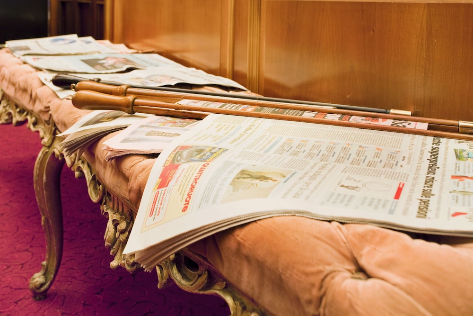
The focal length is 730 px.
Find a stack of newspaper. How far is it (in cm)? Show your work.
Pixel: (94, 129)
Edges: (59, 145), (148, 114)
Span in the image = √((148 - 59)² + (145 - 114)²) = 94 px
Real span ≈ 17.8 cm
Distance from the camera = focal length × real span / span in the image = 730 × 17.8 / 94 = 138.2 cm
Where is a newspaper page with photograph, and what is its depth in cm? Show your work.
Pixel: (98, 63)
Edges: (24, 61), (180, 64)
Span in the image = √((180 - 24)² + (64 - 61)²) = 156 px
Real span ≈ 42.0 cm
Distance from the camera = focal length × real span / span in the image = 730 × 42.0 / 156 = 196.5 cm
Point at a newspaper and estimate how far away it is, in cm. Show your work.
Pixel: (309, 114)
Edges: (178, 101), (428, 126)
Span in the image = √((428 - 178)² + (126 - 101)²) = 251 px
Real span ≈ 46.7 cm
Distance from the camera = focal length × real span / span in the image = 730 × 46.7 / 251 = 135.8 cm
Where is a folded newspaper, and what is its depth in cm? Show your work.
Pixel: (59, 45)
Edges: (7, 46), (120, 47)
Span in the image = √((120 - 7)² + (47 - 46)²) = 113 px
Real span ≈ 34.9 cm
Distance from the camera = focal length × real span / span in the image = 730 × 34.9 / 113 = 225.5 cm
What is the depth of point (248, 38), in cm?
177.9
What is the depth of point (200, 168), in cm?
114.2
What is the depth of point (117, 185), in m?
1.279
